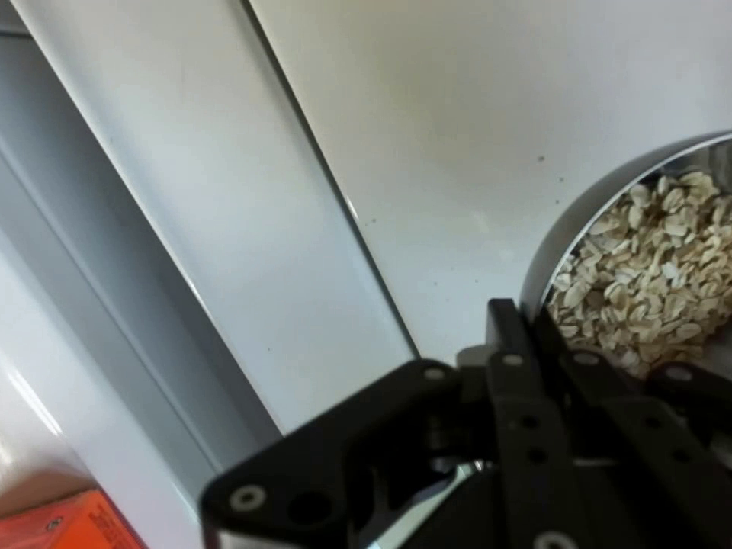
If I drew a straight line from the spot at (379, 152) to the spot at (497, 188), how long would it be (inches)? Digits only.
2.3

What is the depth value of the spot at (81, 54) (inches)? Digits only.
9.8

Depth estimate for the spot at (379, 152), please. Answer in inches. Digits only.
10.1

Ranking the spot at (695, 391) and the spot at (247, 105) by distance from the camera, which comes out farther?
spot at (247, 105)

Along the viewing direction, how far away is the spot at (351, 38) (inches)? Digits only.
9.5

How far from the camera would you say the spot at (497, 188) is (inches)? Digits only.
10.2

